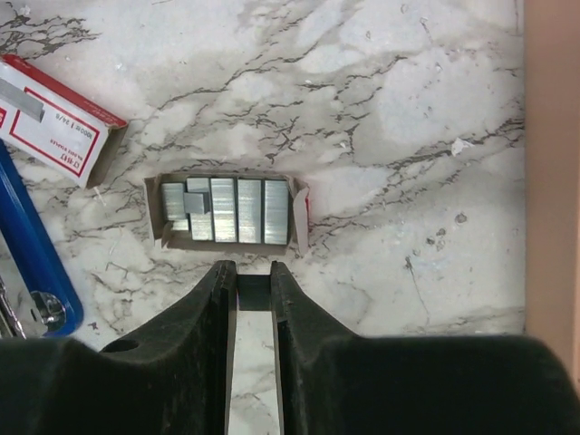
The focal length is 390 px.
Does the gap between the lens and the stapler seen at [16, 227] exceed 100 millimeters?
Yes.
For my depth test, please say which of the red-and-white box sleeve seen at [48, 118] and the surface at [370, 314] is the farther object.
Comparing how far the red-and-white box sleeve seen at [48, 118] and the surface at [370, 314] are from the camera, the farther is the surface at [370, 314].
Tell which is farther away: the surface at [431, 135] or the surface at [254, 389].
Of the surface at [431, 135] and the surface at [254, 389], the more remote from the camera is the surface at [254, 389].
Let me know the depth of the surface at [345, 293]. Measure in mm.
Seen from the camera, the surface at [345, 293] lies at a depth of 224 millimeters.
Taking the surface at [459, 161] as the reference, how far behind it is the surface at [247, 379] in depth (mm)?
The depth of the surface at [247, 379] exceeds that of the surface at [459, 161] by 45 millimeters.
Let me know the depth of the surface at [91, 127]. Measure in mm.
The depth at the surface at [91, 127] is 187 millimeters.
